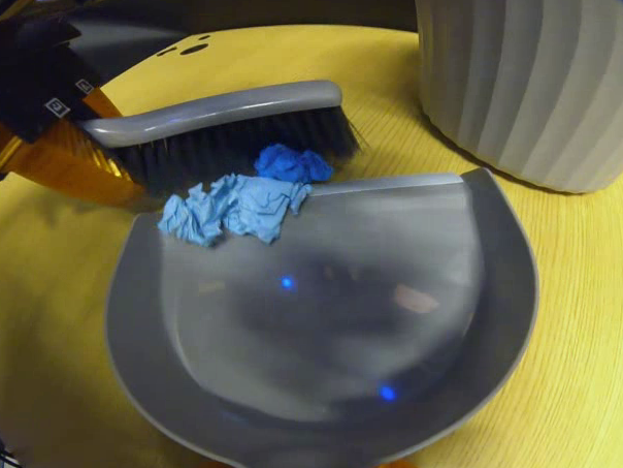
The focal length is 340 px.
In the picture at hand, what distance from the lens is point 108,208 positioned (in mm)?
255

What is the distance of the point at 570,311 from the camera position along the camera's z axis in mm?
143

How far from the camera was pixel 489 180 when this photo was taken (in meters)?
0.160

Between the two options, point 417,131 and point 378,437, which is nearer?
point 378,437

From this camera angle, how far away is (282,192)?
0.189 m

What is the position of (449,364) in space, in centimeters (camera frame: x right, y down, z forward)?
(6.5, 6.5, 13.2)

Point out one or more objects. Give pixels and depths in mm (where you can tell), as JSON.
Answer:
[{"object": "yellow tabletop", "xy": [618, 350]}, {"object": "dustpan", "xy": [339, 330], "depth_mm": 151}, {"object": "crumpled blue trash", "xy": [241, 200], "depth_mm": 188}]

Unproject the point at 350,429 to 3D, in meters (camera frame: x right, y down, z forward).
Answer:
(0.018, 0.092, 0.116)

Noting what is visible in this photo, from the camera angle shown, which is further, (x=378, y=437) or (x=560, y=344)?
(x=560, y=344)

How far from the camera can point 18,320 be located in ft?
0.665

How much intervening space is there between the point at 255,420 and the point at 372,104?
29.0 cm

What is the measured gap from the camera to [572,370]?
123 mm

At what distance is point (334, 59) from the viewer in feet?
1.161

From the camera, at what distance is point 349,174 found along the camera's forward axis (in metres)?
0.231

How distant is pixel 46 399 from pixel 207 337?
0.161 m

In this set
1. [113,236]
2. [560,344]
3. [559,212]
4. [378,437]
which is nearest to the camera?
[378,437]

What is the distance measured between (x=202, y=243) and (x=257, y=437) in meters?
0.122

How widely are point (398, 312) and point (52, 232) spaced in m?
0.323
